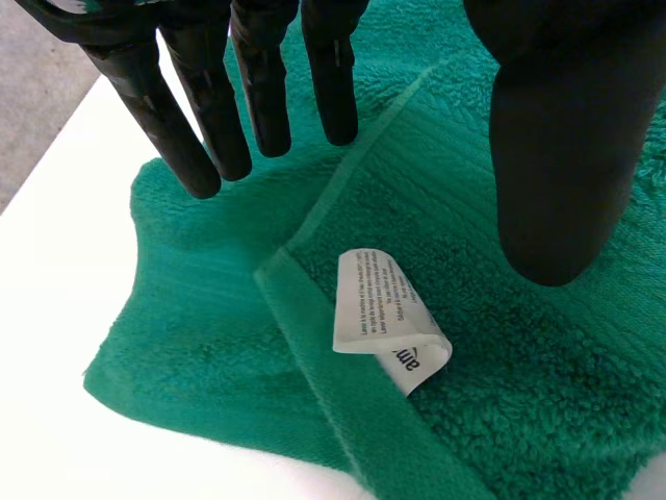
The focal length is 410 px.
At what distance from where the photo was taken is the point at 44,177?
0.44m

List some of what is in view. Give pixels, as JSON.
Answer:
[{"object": "white care label", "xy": [384, 313]}, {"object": "towel", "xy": [521, 416]}]

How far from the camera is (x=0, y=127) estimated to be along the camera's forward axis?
1.488ft

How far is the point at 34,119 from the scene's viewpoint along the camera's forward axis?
471 millimetres

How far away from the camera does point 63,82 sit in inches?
18.85

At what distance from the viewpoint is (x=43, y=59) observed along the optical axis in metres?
0.46

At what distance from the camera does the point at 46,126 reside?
1.579 feet

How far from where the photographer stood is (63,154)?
1.427 ft

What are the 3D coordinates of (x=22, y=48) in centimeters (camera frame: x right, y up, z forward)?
(-34.1, 22.4, 44.4)

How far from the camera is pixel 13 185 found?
0.48m
